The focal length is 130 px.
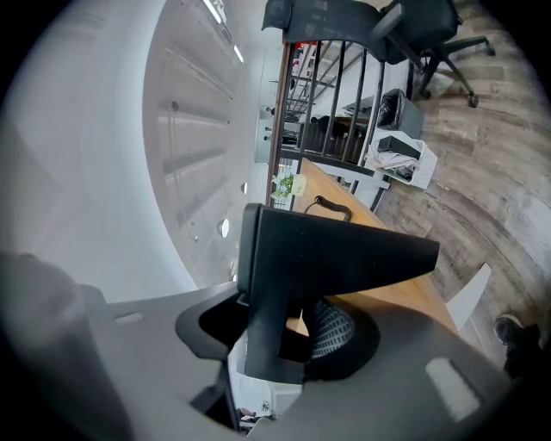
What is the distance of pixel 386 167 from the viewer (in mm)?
554

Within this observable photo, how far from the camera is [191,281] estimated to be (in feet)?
6.353

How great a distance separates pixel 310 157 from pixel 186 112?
3.491 metres

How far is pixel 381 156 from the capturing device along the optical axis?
0.576 metres

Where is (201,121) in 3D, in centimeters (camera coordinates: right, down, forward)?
(-221.1, -279.2, 292.0)

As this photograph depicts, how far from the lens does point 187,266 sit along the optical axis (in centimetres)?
174.9

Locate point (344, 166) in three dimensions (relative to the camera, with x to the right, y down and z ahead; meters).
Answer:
(0.512, -0.399, 0.895)

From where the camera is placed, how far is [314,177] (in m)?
0.558

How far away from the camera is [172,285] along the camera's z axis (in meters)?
2.177

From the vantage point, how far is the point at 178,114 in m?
2.019

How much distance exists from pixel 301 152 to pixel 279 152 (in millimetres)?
165

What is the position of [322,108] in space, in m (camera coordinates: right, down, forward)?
(1.111, -2.761, 2.579)

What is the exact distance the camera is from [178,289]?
7.436 ft

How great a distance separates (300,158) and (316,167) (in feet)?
1.358

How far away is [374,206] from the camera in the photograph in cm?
104.2

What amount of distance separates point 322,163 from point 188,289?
10.274ft
